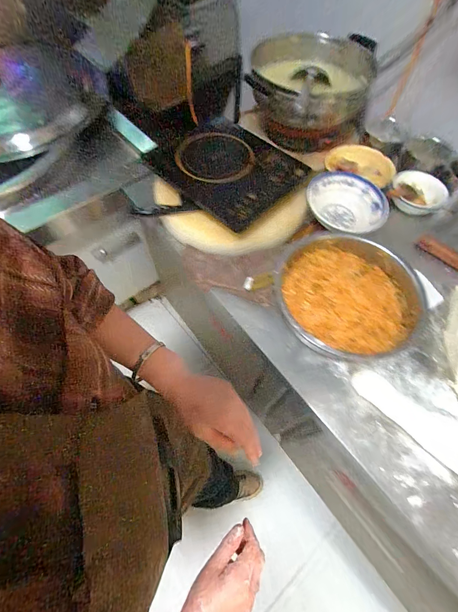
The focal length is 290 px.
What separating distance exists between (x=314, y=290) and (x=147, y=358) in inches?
14.39

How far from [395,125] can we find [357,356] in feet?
2.668

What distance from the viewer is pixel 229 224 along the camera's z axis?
72.9 centimetres

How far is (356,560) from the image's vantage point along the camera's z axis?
1086 mm

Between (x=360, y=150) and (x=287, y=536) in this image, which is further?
(x=287, y=536)

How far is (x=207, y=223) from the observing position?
2.384 feet

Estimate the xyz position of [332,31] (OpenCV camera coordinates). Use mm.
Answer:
(295, -781, 817)

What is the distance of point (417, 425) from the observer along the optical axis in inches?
21.53

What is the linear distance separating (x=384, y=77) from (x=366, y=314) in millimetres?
766

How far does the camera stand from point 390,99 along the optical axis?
86.8 centimetres

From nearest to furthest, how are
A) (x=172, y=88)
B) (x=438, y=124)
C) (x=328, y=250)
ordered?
(x=328, y=250) → (x=438, y=124) → (x=172, y=88)

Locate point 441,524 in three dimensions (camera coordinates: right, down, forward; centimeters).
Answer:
(35.2, 36.1, 47.9)

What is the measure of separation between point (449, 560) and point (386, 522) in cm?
14.1

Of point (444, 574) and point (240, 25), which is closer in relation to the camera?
point (444, 574)

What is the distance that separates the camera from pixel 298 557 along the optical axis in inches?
43.04

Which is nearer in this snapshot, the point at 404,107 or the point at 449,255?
the point at 449,255

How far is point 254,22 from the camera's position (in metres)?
0.796

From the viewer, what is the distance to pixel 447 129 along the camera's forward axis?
32.71 inches

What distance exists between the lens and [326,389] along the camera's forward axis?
0.580 m

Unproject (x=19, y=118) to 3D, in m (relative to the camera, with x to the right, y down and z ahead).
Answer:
(-0.689, -0.616, 0.946)

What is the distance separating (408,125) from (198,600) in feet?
3.911

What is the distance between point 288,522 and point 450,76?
1.589 meters

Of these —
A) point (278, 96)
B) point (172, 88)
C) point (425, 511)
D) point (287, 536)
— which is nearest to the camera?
point (425, 511)
